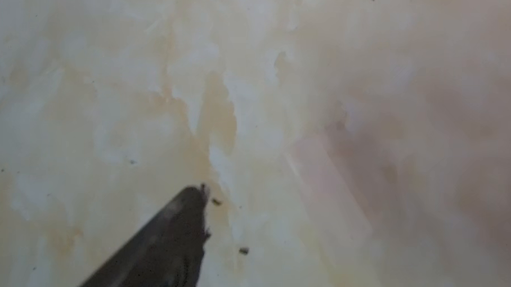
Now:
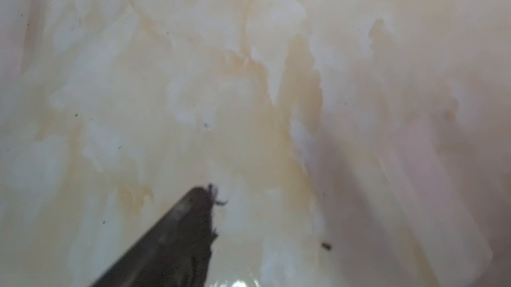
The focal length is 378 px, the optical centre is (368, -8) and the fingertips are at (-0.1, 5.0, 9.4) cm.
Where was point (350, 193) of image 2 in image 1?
[263, 203]
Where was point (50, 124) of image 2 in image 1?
out of view
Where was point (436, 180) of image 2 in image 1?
[329, 178]
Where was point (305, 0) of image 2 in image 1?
[219, 41]
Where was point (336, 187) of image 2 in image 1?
[250, 199]
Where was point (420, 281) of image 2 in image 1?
[322, 267]
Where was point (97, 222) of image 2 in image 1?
[27, 269]
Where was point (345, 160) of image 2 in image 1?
[258, 175]
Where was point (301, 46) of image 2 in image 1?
[216, 81]
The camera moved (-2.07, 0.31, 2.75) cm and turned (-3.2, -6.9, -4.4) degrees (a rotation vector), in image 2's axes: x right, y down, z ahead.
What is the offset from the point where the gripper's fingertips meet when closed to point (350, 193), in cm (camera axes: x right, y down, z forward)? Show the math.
In image 1: (263, 203)
Lens distortion: small
Corrected for the turn = (263, 203) rotated by (3.2, 6.9, 4.4) degrees = (299, 164)
Parallax in x = 299 - 350 = -51 px
Pixels from centre = 299 - 368 = -69 px
Depth = (focal length * move right - pixels from centre * move ahead) / parallax = (378 * (-2.07) - (-69) * 2.75) / (-51) = (-782.46 - (-189.75)) / (-51) = -592.71 / (-51) = 11.6 cm
Right of the camera ~ -0.6 cm
Down from the camera ~ 5.8 cm
From the fingertips = (right, down, depth) - fingertips = (-0.6, 5.8, 11.6) - (-0.1, 5.0, 9.4) = (-0.5, 0.8, 2.2) cm
Between the fingers? no
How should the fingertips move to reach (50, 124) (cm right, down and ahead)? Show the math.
In image 1: out of view, so can't triangulate
Estimated depth ~ 15.3 cm
Right of the camera ~ -12.9 cm
Down from the camera ~ 5.0 cm
From the fingertips = (right, down, depth) - fingertips = (-12.9, 5.0, 15.3) - (-0.1, 5.0, 9.4) = (-12.8, 0.0, 5.9) cm
Between the fingers? no
